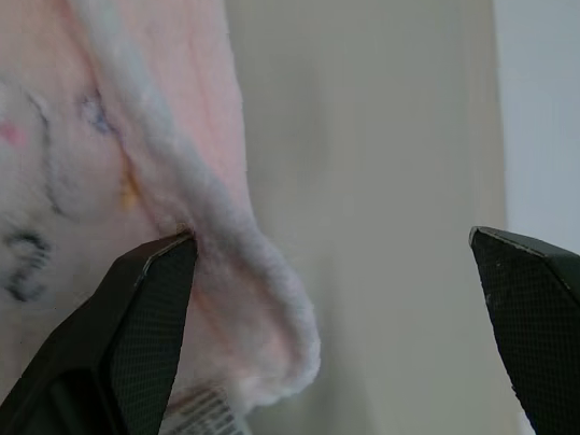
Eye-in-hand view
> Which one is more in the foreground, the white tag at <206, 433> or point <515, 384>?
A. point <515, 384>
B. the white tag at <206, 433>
A.
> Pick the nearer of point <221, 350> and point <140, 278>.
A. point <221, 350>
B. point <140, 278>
B.
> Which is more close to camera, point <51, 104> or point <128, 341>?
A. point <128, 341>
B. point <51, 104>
A.
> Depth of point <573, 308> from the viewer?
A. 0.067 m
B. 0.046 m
A.
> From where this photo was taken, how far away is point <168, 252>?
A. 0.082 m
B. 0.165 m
A.
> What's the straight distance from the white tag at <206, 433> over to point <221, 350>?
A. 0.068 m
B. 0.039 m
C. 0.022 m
C.
